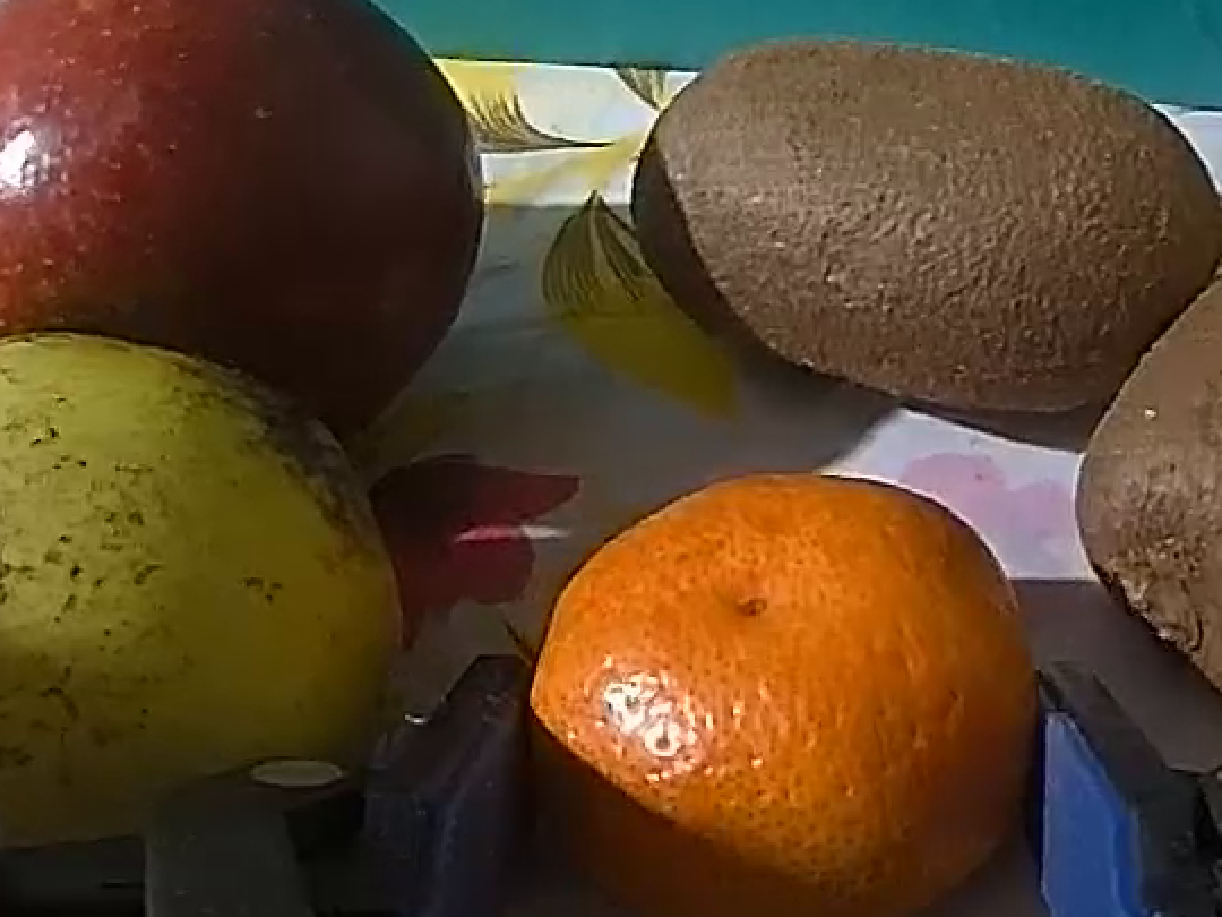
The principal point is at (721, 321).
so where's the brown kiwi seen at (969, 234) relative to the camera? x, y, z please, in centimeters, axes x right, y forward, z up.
(2.1, 17.5, 0.6)
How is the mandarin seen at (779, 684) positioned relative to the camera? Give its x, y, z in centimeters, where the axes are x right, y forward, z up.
(0.1, 11.9, -2.8)
